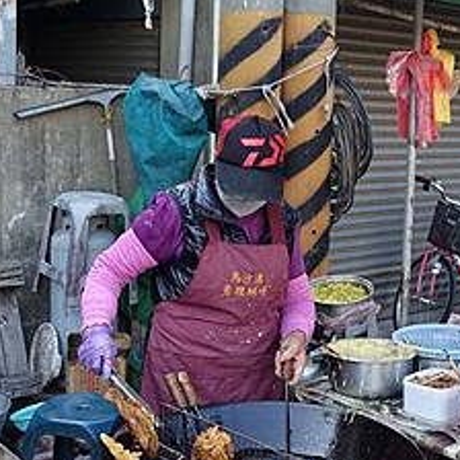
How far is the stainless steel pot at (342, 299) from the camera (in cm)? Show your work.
Edge pixels: (313, 296), (374, 296)
Physical size ≈ 35.7 cm
Size in pixels = 374 - 313 = 61 px
Focal length ≈ 950 px
Depth = focal length * physical size / size in pixels = 950 * 35.7 / 61 = 556.0 cm
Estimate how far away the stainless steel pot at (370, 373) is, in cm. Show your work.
Edge pixels: (324, 355), (416, 355)
Physical size ≈ 36.1 cm
Size in pixels = 416 - 324 = 92 px
Depth = focal length * physical size / size in pixels = 950 * 36.1 / 92 = 372.8 cm
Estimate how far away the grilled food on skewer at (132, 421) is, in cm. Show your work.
Edge pixels: (109, 386), (152, 456)
Physical size ≈ 27.7 cm
Size in pixels = sqrt((152 - 109)^2 + (456 - 386)^2) = 82 px
Depth = focal length * physical size / size in pixels = 950 * 27.7 / 82 = 320.9 cm
